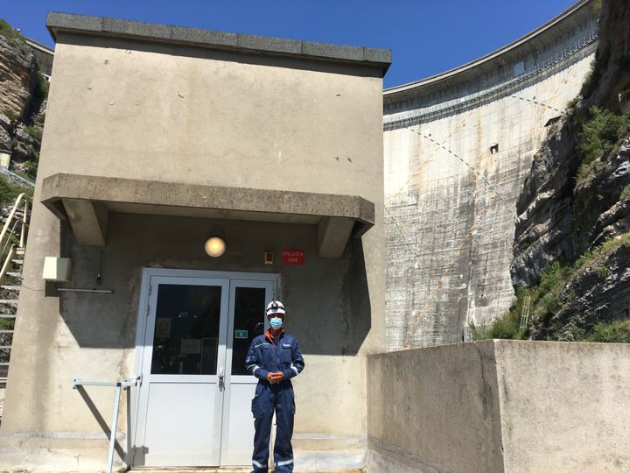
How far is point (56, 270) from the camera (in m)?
5.336
